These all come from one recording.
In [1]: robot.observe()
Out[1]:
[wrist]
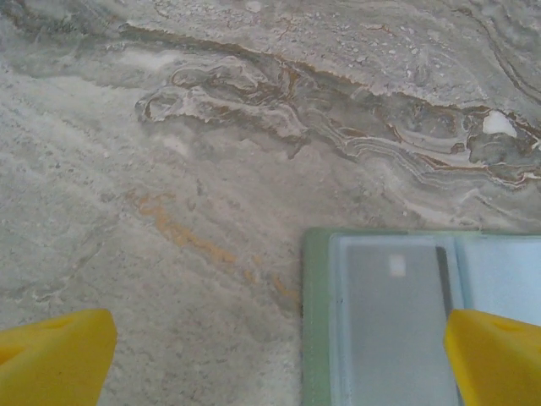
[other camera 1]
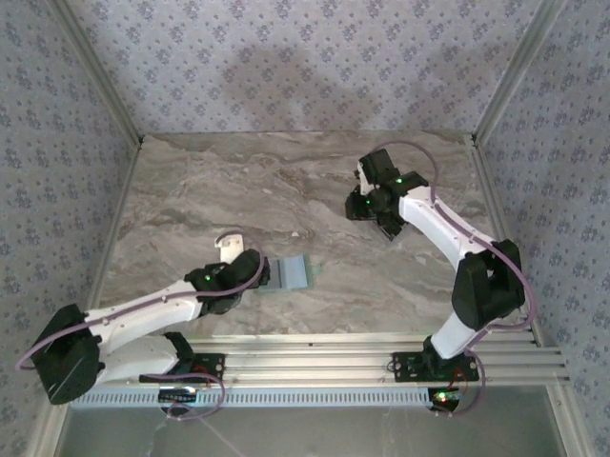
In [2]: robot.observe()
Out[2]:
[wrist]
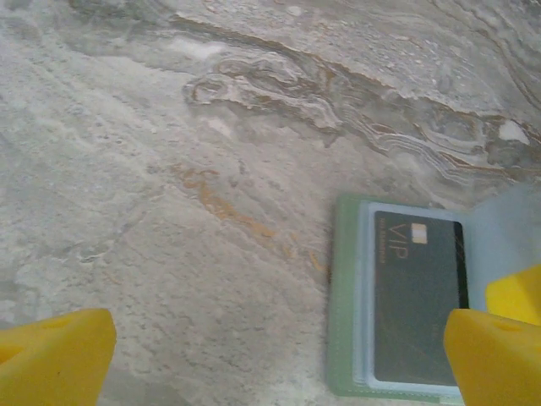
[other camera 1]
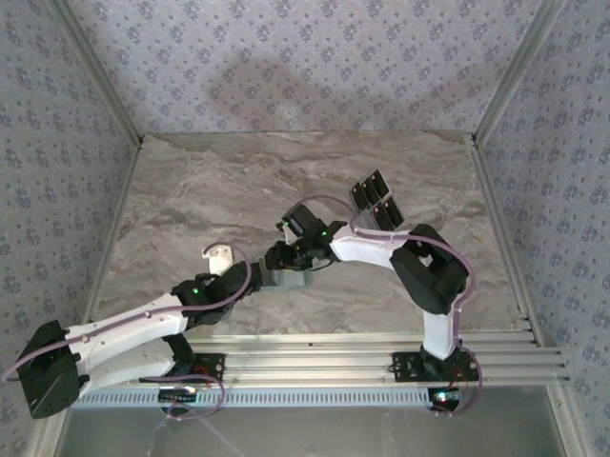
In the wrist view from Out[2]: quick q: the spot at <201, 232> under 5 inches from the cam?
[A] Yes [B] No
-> [B]
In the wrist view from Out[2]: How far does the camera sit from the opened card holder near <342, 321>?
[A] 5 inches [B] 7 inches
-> [B]
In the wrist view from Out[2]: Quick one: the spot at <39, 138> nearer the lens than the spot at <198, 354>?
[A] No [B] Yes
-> [A]
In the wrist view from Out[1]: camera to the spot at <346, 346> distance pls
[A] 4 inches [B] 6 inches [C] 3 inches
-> [B]
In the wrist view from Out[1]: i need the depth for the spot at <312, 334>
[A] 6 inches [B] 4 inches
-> [A]
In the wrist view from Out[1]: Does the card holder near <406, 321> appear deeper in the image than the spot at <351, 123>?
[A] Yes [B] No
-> [B]
